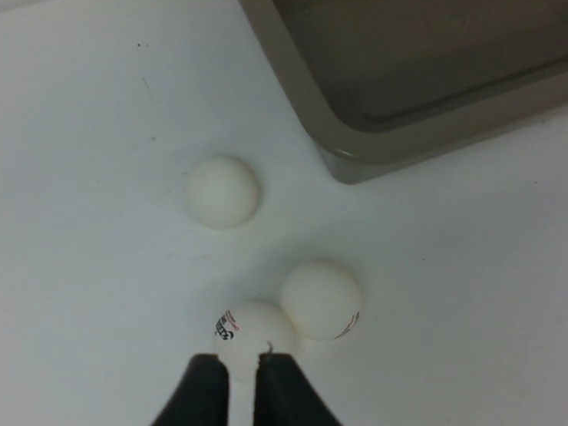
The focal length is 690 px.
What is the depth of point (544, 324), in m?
0.367
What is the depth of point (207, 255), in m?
0.381
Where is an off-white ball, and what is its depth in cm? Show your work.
Position in the image: (222, 189)
Edge pixels: (184, 192), (259, 192)
Span in pixels = 259 - 184 = 75 px
True span ≈ 4.0 cm
Depth = focal length * true span / span in pixels = 690 * 4.0 / 75 = 36.8 cm
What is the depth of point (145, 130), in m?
0.414
